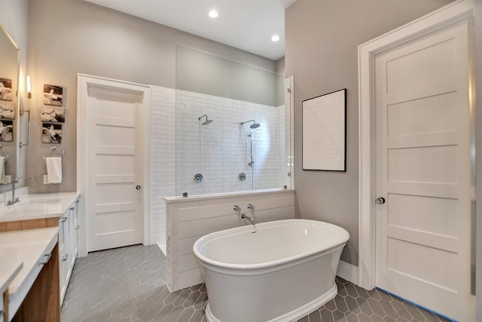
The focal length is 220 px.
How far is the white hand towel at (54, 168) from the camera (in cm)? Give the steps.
Opposite edges: (53, 156), (54, 183)
Real size ≈ 32.5 cm
Apparent size = sqrt((54 - 53)^2 + (183 - 156)^2) = 27 px
Depth = focal length * real size / apparent size = 220 * 32.5 / 27 = 264.8 cm
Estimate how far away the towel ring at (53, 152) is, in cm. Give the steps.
Opposite edges: (42, 155), (64, 155)
Real size ≈ 27.4 cm
Apparent size = 64 - 42 = 22 px
Depth = focal length * real size / apparent size = 220 * 27.4 / 22 = 274.0 cm
